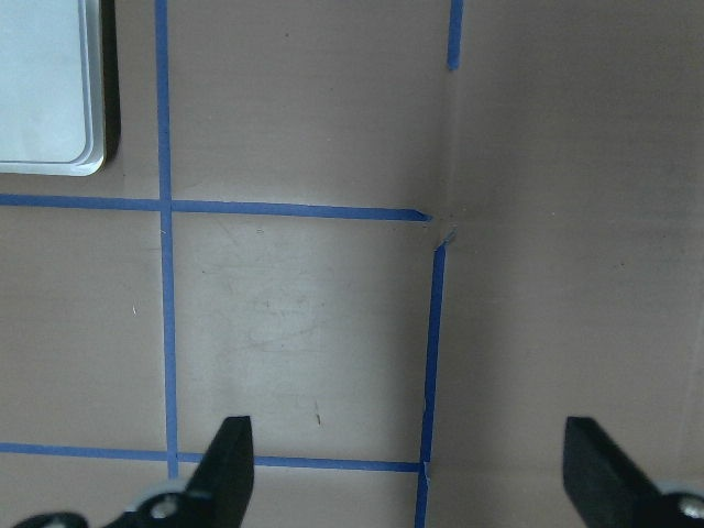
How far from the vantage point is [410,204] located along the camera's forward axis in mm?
438

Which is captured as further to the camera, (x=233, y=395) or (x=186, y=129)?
(x=233, y=395)

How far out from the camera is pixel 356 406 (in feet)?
1.559

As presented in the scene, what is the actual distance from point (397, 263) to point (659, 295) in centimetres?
23.3

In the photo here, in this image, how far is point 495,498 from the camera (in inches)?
19.39

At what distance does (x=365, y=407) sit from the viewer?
0.475 meters

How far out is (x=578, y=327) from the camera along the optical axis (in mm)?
459

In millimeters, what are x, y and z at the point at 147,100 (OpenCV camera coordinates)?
(-175, -133, 423)

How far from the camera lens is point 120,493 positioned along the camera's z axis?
495mm

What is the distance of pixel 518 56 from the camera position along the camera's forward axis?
0.414 m

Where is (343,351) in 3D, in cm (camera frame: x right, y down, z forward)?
(-1.6, 8.0, 46.5)

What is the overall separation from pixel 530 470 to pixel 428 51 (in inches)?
15.31

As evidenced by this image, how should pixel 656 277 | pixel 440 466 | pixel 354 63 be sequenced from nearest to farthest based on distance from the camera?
pixel 354 63, pixel 656 277, pixel 440 466

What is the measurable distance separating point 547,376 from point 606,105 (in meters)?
0.240

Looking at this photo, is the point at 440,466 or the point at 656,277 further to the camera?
the point at 440,466

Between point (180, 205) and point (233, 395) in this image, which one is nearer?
point (180, 205)

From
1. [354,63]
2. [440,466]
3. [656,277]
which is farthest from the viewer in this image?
[440,466]

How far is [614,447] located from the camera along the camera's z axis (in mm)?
121

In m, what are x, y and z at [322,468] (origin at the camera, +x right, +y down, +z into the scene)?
(-0.036, 0.195, 0.488)

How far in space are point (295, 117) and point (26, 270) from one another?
27.2cm

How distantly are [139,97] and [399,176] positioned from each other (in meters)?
0.224

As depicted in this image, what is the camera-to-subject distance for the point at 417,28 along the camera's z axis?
0.410 meters

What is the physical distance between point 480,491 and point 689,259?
28.4 centimetres
